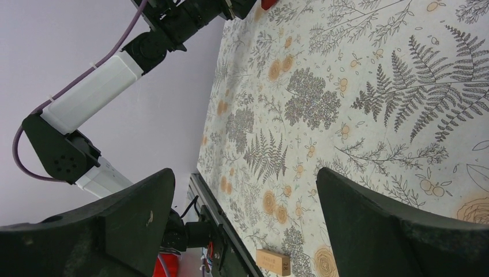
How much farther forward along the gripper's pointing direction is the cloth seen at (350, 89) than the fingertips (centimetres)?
15.5 centimetres
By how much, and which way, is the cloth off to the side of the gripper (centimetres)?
Right by 12.4 centimetres
